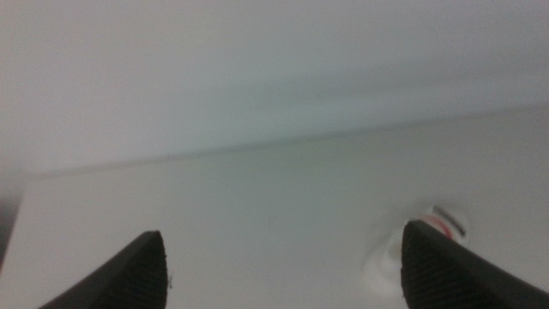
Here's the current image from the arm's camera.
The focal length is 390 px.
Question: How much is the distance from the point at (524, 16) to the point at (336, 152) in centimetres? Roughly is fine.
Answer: about 30 cm

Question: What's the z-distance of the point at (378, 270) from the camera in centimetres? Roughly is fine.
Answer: about 42 cm

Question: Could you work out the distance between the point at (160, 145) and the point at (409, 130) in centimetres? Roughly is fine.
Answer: about 36 cm

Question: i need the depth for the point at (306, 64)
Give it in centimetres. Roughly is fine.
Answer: about 49 cm

